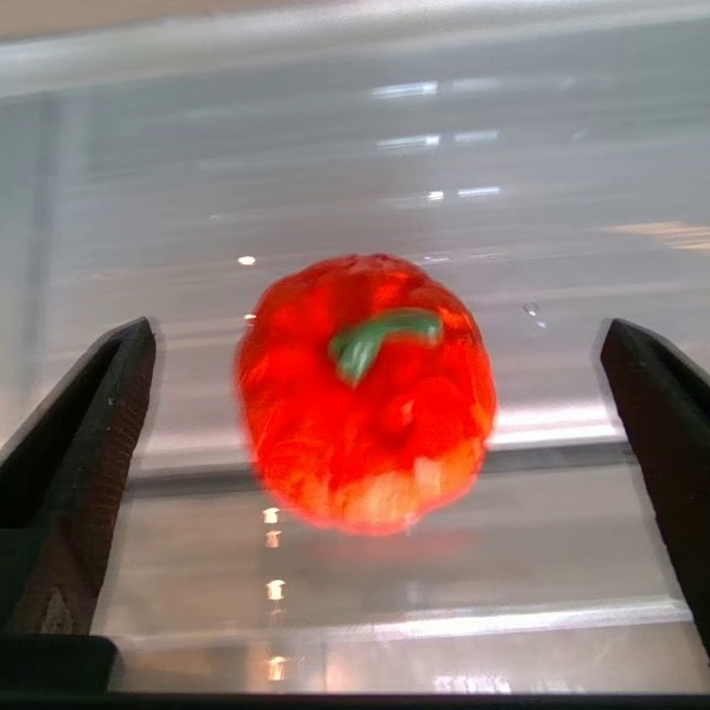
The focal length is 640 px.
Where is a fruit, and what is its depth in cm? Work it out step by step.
Position in the image: (367, 395)
Opposite edges: (242, 418), (491, 371)
Size in the image = √((491 − 242)² + (418 − 371)²) = 253 px
Physical size ≈ 7.1 cm
Distance from the camera = focal length × physical size ÷ size in the image = 640 × 7.1 ÷ 253 = 18.0 cm
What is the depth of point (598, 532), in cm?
26.2
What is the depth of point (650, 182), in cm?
22.6
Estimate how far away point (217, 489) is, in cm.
28.1
